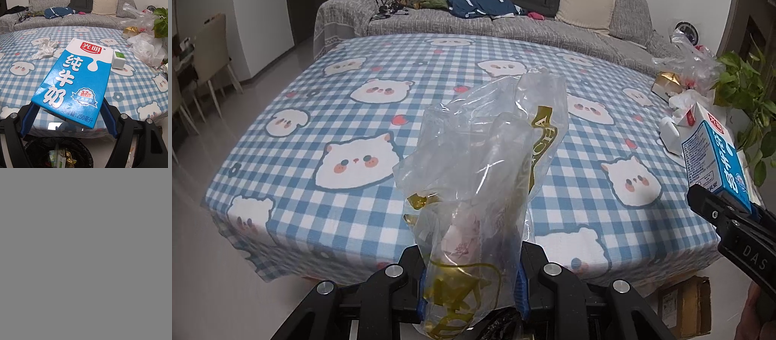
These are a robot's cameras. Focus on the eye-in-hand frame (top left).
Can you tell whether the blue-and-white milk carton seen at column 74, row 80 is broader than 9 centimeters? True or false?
false
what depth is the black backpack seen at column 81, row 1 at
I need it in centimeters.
about 116 centimeters
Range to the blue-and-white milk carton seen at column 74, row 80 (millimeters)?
about 97 millimeters
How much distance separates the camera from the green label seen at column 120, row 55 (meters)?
about 0.27 meters
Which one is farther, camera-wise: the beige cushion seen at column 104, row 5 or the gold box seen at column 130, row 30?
the beige cushion
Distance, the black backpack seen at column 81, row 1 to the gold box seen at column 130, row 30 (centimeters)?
about 114 centimeters
